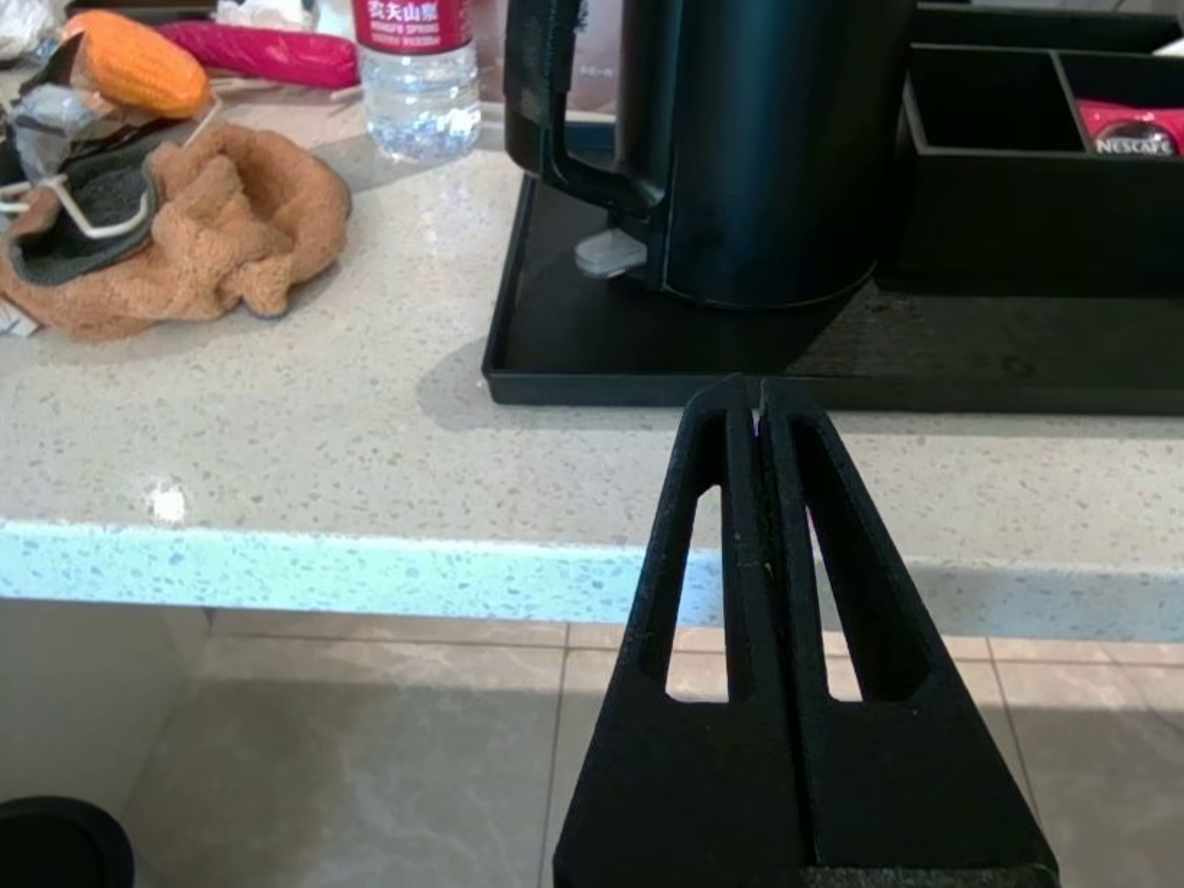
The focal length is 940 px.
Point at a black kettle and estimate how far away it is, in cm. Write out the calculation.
Pixel: (738, 191)
Endpoints: (507, 119), (897, 119)
Span in the image = 897 - 507 = 390 px
True span: about 17.2 cm
Depth = focal length * true span / span in the image = 940 * 17.2 / 390 = 41.5 cm
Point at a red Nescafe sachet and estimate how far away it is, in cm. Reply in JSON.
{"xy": [1124, 129], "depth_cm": 49.3}
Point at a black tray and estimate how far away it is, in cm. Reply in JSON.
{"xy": [1021, 345], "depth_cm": 43.5}
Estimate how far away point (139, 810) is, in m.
1.179
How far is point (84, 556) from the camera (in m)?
0.350
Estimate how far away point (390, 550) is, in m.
0.341
